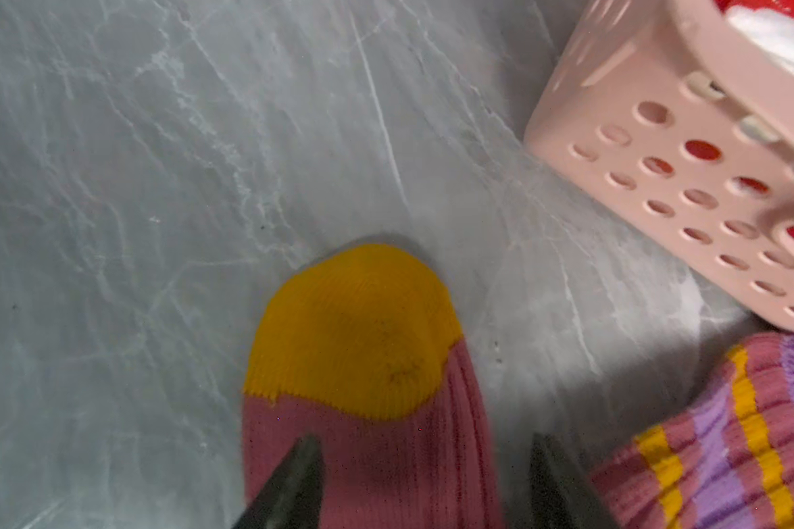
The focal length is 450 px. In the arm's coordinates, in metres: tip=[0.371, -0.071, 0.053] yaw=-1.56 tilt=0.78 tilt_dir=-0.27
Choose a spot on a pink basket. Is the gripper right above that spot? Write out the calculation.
Pink basket: at (686, 186)
Where the gripper would land: (408, 433)
Offset right in the image ≈ 0.069 m
Offset up in the image ≈ 0.058 m
Image right, in the arm's axes = (cos(yaw), sin(yaw)) = (cos(-1.56), sin(-1.56)) = (0.011, -1.000)
Image up, in the arm's axes = (-sin(yaw), cos(yaw)) = (1.000, 0.011)
Move = offset right × image right + offset up × image up = 0.069 × (0.011, -1.000) + 0.058 × (1.000, 0.011) = (0.059, -0.068) m
New position = tip + move = (0.371, -0.071) + (0.059, -0.068) = (0.430, -0.139) m
Length of the move = √(0.059² + (-0.068)²) = 0.090 m
Lined up (within 0.02 m)? 0.090 ≥ 0.02, so no
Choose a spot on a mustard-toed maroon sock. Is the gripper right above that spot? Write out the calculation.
Mustard-toed maroon sock: at (361, 349)
Where the gripper would land: (408, 433)
Offset right in the image ≈ -0.013 m
Offset up in the image ≈ 0.019 m
Image right, in the arm's axes = (cos(yaw), sin(yaw)) = (cos(-1.56), sin(-1.56)) = (0.011, -1.000)
Image up, in the arm's axes = (-sin(yaw), cos(yaw)) = (1.000, 0.011)
Move = offset right × image right + offset up × image up = -0.013 × (0.011, -1.000) + 0.019 × (1.000, 0.011) = (0.019, 0.013) m
New position = tip + move = (0.371, -0.071) + (0.019, 0.013) = (0.390, -0.058) m
Length of the move = √(0.019² + 0.013²) = 0.023 m
Lined up (within 0.02 m)? 0.023 ≥ 0.02, so no
